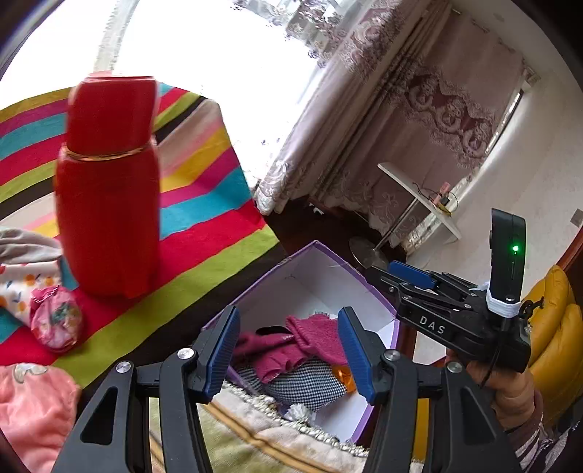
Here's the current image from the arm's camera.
Range to the striped cloth @ [204, 218]? If it isn't there, say "null". -> ~362mm
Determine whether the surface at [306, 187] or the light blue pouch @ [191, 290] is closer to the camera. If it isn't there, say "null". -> null
whether the surface at [182, 211] is farther from the viewer than the surface at [371, 198]
(yes/no) -> No
